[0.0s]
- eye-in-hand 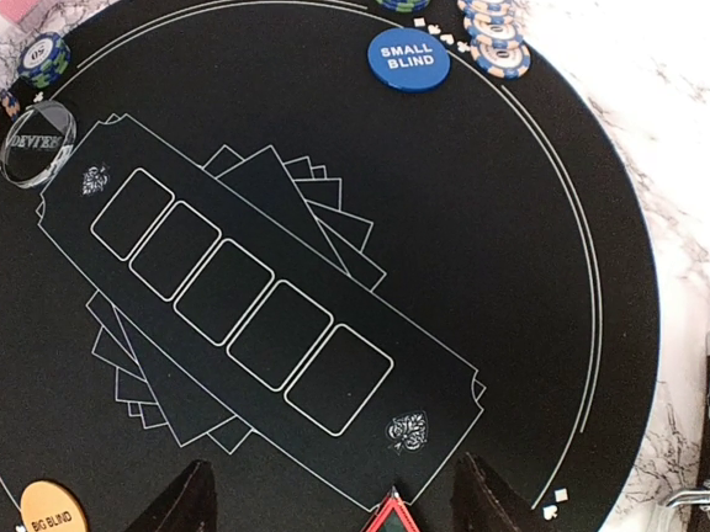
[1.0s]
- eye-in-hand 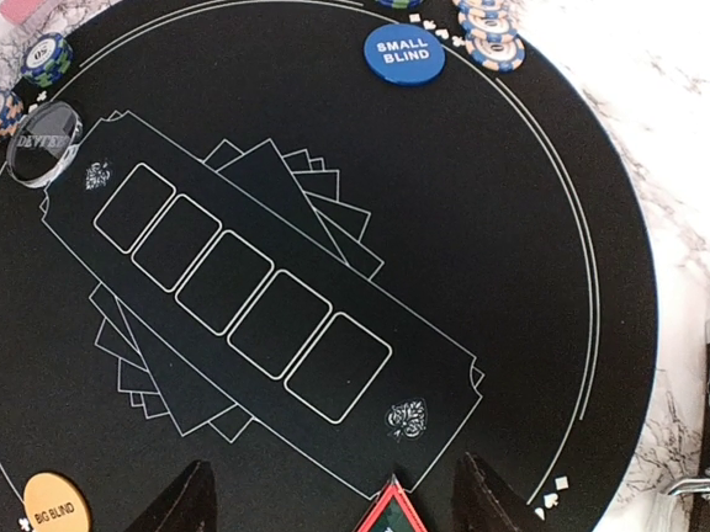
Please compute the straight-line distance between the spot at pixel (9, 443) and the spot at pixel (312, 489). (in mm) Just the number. 187
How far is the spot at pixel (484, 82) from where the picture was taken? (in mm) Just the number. 235
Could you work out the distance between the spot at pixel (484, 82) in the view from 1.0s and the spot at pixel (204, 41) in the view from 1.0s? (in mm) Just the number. 180
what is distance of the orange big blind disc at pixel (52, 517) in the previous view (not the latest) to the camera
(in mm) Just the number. 167
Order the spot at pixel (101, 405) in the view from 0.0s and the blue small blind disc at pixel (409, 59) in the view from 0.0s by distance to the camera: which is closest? spot at pixel (101, 405) in the view from 0.0s
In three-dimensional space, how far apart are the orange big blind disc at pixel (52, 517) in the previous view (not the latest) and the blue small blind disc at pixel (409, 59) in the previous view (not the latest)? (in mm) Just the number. 338
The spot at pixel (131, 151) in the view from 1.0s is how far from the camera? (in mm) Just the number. 220
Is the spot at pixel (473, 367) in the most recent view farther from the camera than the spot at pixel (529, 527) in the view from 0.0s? Yes.
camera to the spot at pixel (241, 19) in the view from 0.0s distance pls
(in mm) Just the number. 238
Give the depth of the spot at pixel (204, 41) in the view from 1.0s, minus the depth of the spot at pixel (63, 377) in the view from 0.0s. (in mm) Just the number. 49
